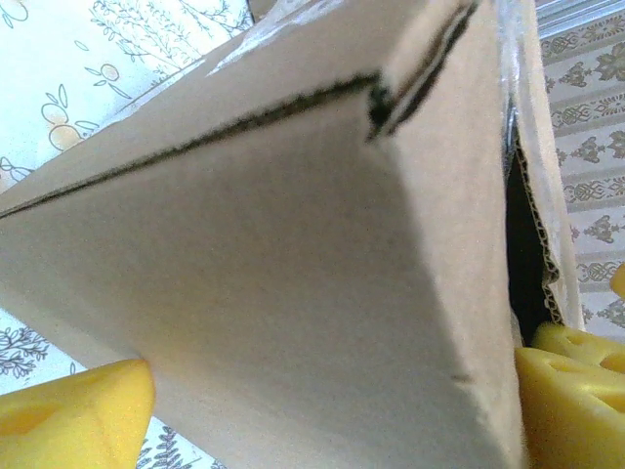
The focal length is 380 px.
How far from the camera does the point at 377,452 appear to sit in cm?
7.8

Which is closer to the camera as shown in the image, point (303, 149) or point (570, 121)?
point (303, 149)

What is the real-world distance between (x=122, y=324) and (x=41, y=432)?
0.04m

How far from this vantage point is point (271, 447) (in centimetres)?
10.8

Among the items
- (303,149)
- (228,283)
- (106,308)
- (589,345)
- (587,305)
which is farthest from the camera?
(587,305)

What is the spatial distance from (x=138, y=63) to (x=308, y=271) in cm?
19.3

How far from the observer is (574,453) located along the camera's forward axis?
0.221ft

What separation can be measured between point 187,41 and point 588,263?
28.18 inches

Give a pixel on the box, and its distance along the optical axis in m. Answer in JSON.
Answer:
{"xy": [293, 293], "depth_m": 0.055}

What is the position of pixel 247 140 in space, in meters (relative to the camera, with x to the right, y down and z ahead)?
(-0.008, -0.011, 0.044)

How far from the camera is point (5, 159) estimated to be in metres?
0.14

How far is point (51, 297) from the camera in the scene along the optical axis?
0.353 ft

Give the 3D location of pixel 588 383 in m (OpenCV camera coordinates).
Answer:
(0.052, 0.028, 0.072)

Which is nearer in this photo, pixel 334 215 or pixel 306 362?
pixel 334 215

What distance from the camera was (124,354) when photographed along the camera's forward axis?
112mm

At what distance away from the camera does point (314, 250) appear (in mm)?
48

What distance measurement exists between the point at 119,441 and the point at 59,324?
60 mm

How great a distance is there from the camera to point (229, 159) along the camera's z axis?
1.78 inches
